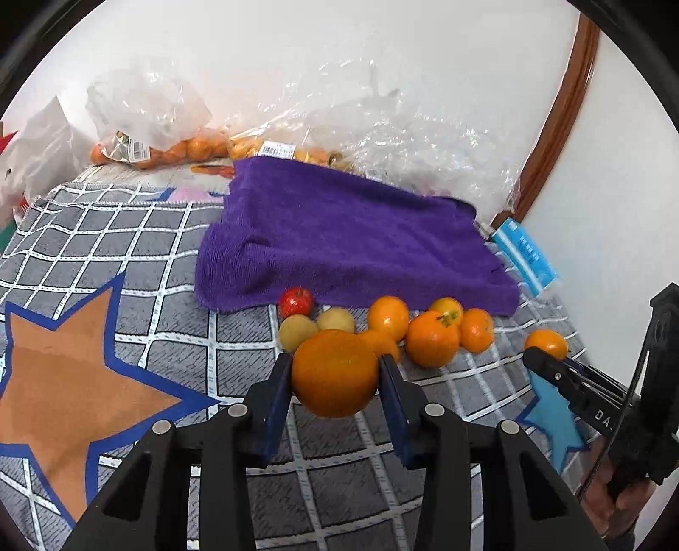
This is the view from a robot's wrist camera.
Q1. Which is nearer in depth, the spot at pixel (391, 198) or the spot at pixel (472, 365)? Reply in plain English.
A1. I'd say the spot at pixel (472, 365).

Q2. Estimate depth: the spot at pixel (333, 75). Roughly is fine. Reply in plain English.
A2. Around 289 millimeters.

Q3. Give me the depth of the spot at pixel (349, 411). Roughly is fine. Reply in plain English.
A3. Maybe 101 millimeters.

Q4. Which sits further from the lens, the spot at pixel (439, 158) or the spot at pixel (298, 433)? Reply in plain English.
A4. The spot at pixel (439, 158) is the more distant one.

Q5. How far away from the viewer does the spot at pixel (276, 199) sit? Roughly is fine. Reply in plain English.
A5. The depth is 265 millimeters.

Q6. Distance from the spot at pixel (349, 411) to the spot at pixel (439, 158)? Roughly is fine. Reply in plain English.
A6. Close to 407 millimeters.

